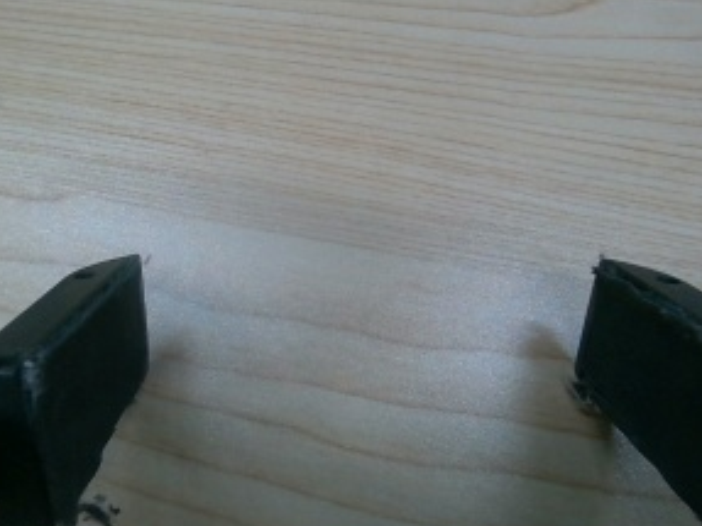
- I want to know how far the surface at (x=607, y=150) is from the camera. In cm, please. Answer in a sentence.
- The surface at (x=607, y=150) sits 13.1 cm from the camera.
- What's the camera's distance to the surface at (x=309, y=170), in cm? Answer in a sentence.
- The surface at (x=309, y=170) sits 12.2 cm from the camera.
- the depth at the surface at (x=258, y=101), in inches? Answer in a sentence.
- The surface at (x=258, y=101) sits 5.2 in from the camera.
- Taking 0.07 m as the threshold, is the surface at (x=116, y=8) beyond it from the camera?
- yep
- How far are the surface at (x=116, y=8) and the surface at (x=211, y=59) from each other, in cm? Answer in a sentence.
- In the real scene, the surface at (x=116, y=8) and the surface at (x=211, y=59) are separated by 3.6 cm, point to point.
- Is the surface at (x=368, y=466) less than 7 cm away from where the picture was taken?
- nope
